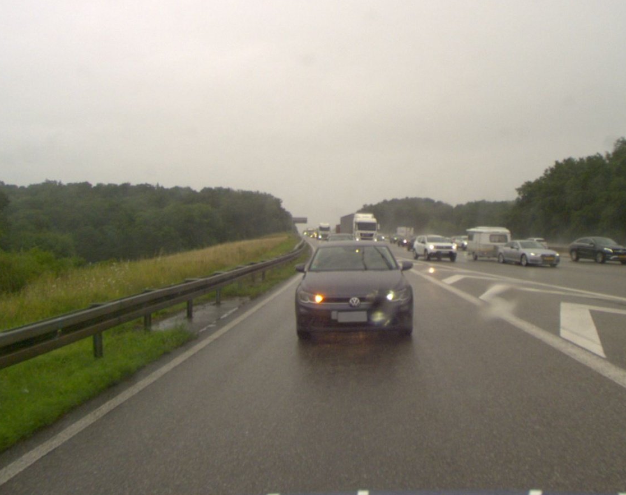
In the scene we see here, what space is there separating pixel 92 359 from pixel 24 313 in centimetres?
579

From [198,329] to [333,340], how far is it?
3.53m

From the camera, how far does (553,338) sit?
7.42 m

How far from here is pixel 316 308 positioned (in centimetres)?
726

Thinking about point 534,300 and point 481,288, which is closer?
point 534,300

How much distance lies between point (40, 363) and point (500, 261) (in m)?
27.4

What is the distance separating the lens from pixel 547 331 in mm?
7902

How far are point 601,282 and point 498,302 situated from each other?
7542 mm

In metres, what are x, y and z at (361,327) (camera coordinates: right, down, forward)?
(0.71, 1.06, 6.81)

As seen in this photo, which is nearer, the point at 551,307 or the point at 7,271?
the point at 551,307

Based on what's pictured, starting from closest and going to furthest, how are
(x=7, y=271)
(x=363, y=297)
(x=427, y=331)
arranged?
1. (x=363, y=297)
2. (x=427, y=331)
3. (x=7, y=271)

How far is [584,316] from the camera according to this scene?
9424mm

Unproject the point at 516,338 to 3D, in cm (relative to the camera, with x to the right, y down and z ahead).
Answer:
(315, 139, 751)

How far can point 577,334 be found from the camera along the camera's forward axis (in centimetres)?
769

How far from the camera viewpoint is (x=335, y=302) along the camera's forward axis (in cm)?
690

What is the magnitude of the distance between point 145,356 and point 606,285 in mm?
14802

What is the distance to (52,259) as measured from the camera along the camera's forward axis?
85.6ft

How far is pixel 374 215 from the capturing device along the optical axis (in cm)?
6019

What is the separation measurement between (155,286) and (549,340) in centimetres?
1279

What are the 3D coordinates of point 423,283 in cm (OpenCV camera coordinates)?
(378, 118, 1655)

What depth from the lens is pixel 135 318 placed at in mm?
7191

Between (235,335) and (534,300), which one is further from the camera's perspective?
(534,300)

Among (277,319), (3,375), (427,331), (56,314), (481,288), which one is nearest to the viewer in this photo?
(3,375)
